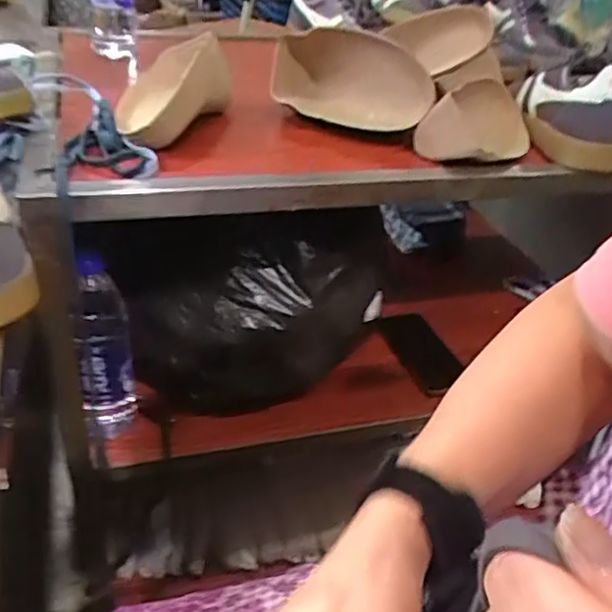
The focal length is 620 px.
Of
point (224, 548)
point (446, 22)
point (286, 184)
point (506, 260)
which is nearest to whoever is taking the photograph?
point (286, 184)

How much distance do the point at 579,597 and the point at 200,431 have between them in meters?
0.650

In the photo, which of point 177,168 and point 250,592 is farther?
point 177,168

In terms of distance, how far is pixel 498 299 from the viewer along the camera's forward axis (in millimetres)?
1023

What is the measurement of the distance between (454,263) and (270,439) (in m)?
0.572

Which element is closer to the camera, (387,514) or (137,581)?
(387,514)

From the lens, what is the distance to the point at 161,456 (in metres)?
0.712

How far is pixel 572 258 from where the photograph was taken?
120.3 centimetres

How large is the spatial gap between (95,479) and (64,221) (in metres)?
0.317

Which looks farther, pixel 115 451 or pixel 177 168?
pixel 115 451

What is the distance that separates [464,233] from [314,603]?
0.981m

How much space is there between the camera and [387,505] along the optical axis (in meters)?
0.280

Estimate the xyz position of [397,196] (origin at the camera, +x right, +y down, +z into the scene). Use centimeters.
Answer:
(8.8, -10.5, 59.9)

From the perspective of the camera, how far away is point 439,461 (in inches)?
11.79

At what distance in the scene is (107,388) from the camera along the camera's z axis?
669 mm

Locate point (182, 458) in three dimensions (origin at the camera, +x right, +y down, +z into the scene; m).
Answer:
(-0.142, 0.176, 0.721)

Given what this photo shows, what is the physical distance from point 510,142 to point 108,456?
0.585 metres

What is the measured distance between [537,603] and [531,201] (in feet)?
3.668

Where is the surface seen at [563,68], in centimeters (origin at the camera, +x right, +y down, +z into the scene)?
(27.7, -25.6, 67.2)

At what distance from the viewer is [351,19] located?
0.871m

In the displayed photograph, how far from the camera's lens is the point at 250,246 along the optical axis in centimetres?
76.5

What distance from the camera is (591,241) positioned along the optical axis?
1.199 metres

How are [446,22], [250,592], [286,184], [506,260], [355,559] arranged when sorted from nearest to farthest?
[355,559] < [250,592] < [286,184] < [446,22] < [506,260]
